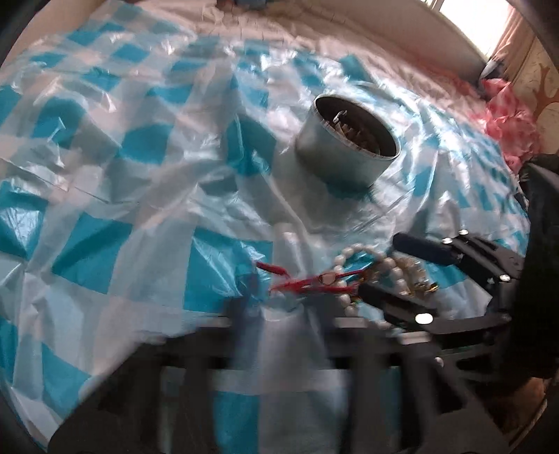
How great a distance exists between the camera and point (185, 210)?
13.9 cm

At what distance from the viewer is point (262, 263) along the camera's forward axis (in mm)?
143

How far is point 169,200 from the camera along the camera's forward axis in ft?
0.453

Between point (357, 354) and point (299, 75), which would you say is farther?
point (299, 75)

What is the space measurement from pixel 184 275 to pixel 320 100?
0.639 feet

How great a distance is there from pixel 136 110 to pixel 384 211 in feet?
0.921

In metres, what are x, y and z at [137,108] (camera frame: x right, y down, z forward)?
(-0.154, -0.130, 0.172)

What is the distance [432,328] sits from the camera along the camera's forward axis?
81 mm

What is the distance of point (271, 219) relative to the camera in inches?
6.27

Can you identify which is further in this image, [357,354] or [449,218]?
[449,218]

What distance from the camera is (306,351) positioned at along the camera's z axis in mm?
105

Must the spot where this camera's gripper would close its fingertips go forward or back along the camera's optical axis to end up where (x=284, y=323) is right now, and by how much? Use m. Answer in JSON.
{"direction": "back", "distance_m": 0.021}

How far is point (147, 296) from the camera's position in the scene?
0.354 ft

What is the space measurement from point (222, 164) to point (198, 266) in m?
0.083

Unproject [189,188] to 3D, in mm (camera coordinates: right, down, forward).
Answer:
(-64, -28, 145)

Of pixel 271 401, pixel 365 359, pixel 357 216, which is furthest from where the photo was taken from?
pixel 357 216

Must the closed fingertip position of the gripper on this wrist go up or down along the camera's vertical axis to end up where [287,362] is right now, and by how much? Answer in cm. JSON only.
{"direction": "down", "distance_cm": 3.8}

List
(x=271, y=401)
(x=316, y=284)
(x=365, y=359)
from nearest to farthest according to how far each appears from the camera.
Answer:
(x=365, y=359) → (x=271, y=401) → (x=316, y=284)

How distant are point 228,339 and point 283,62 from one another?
0.449 meters

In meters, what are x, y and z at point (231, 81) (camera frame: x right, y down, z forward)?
(-0.055, -0.172, 0.208)

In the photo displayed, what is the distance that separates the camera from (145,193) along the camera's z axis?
0.133m

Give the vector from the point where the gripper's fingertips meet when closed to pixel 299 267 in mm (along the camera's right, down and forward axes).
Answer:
(15, -8, 10)

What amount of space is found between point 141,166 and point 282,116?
157mm

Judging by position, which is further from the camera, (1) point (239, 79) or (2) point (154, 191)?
(1) point (239, 79)

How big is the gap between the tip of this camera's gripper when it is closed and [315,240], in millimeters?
46

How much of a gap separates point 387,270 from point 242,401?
137 mm

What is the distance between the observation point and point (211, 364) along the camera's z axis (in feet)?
0.206
